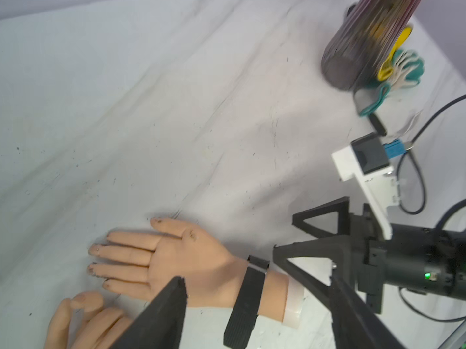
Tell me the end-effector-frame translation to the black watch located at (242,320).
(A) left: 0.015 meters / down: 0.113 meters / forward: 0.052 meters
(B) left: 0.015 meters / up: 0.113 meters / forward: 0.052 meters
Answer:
A
